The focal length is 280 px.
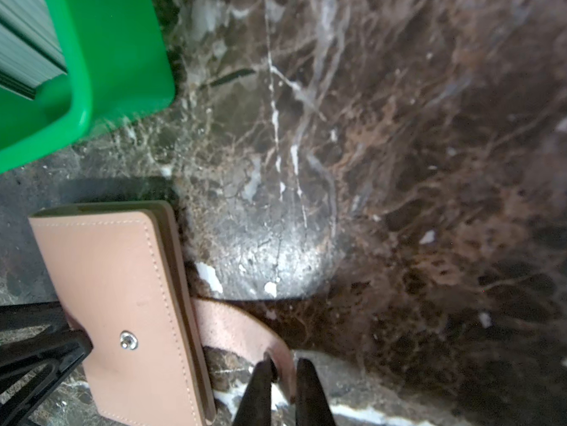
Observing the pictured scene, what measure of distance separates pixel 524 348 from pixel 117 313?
144 mm

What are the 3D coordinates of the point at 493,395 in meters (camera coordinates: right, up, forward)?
(0.063, -0.051, 0.085)

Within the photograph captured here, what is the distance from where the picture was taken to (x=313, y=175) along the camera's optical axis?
0.089 meters

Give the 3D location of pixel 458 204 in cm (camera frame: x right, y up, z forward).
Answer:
(4.7, 0.2, 7.6)

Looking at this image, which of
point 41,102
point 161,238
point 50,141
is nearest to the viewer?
point 50,141

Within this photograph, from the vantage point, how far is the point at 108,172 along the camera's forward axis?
0.124 meters

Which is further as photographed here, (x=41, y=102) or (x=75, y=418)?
(x=75, y=418)

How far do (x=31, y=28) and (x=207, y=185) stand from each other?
0.210ft

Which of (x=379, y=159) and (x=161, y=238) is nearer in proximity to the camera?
(x=379, y=159)

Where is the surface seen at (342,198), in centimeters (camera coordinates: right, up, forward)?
(1.8, 0.4, 8.7)

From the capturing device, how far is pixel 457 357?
3.41 inches

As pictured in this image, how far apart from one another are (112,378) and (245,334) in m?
0.077

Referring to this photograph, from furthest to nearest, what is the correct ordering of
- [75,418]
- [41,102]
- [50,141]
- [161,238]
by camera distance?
[75,418], [41,102], [161,238], [50,141]

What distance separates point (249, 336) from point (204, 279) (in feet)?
0.095

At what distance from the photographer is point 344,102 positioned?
0.262 ft

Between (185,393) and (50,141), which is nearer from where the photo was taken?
(50,141)

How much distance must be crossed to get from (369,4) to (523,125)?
0.046 metres

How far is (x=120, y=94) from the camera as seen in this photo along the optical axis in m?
0.071

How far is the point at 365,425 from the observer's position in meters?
0.106

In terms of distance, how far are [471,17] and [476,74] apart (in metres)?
0.012

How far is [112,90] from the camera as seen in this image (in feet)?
0.221

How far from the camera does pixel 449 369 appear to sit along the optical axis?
89mm

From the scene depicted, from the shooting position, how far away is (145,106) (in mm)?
86
